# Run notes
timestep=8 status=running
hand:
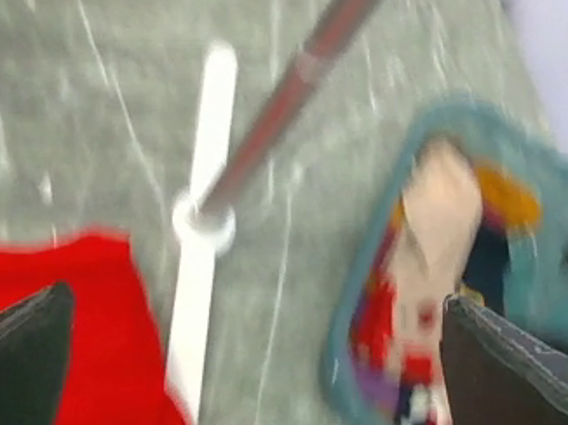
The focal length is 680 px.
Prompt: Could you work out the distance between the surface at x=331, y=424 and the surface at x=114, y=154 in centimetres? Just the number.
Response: 29.6

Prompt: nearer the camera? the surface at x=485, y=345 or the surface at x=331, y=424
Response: surface at x=485, y=345

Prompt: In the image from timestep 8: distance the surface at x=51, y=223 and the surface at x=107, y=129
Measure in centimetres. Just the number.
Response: 10.3

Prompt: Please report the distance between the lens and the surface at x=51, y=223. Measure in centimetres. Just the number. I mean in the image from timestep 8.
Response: 54.4

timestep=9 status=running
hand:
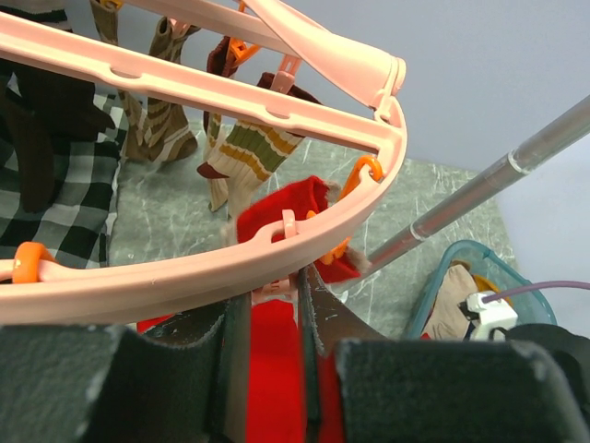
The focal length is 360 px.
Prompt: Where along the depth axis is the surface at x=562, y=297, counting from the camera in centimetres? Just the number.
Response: 72.7

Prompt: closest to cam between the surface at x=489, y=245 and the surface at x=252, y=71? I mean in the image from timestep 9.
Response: surface at x=252, y=71

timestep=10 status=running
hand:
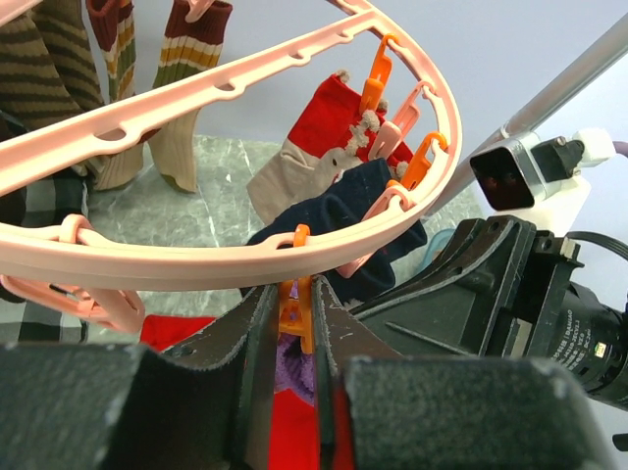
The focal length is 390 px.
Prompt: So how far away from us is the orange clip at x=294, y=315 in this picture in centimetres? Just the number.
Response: 15.2

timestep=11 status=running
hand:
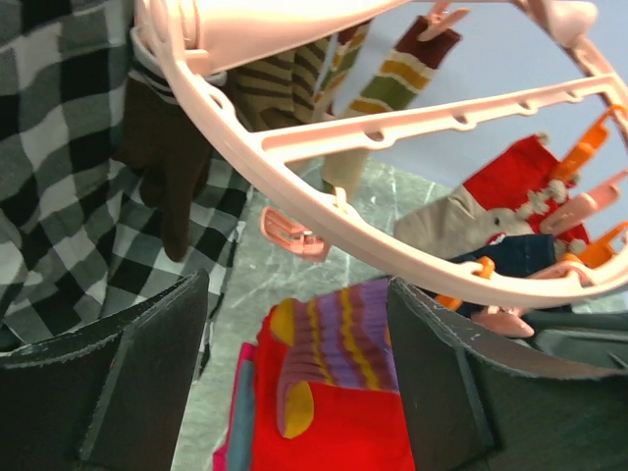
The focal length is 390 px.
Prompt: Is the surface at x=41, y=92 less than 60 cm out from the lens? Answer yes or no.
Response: yes

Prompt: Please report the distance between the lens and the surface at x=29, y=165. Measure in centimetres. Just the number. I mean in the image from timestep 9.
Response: 46.6

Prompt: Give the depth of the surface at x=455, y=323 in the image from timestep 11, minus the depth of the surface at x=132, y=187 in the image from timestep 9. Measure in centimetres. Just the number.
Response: -46.3

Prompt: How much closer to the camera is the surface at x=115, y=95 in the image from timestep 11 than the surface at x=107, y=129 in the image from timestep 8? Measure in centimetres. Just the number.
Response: 28.3

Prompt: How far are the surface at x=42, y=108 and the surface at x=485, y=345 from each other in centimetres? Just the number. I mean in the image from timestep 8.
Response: 53.5

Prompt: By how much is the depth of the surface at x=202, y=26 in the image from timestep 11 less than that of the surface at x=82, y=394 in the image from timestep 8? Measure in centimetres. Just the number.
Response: 29.5

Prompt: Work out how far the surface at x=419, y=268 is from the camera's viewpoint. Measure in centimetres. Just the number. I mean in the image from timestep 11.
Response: 15.1

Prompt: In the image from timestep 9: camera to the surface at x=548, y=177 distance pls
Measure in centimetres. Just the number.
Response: 77.7

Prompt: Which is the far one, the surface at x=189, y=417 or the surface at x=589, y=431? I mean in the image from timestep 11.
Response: surface at x=189, y=417

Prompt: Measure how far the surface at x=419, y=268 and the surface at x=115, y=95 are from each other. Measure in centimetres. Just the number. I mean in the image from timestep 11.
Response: 29.4

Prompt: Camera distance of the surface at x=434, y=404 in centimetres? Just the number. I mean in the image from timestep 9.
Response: 3.0

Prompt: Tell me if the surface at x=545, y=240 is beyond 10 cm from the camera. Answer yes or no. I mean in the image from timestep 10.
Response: yes

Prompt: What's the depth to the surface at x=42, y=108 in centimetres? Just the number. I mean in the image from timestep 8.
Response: 58.2

